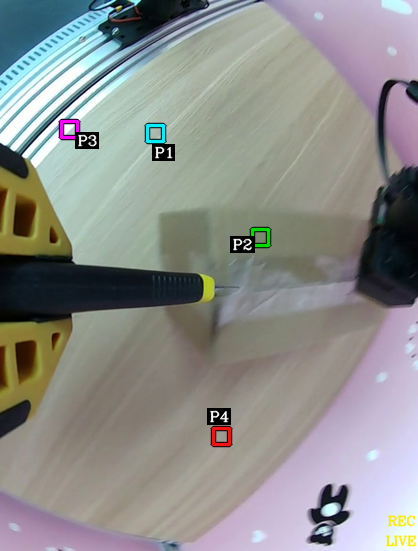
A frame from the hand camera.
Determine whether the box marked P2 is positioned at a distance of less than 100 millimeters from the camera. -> No
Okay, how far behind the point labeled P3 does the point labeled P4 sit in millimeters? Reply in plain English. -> The point labeled P4 is more remote from the camera than the point labeled P3 by 163 millimeters.
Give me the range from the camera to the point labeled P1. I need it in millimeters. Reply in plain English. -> The distance between the lens and the point labeled P1 is 342 millimeters.
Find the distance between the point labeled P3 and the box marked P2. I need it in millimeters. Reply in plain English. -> A straight line from the point labeled P3 to the box marked P2 would be 285 millimeters long.
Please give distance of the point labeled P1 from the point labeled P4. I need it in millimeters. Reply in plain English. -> Straight-line distance, the point labeled P1 to the point labeled P4: 497 millimeters.
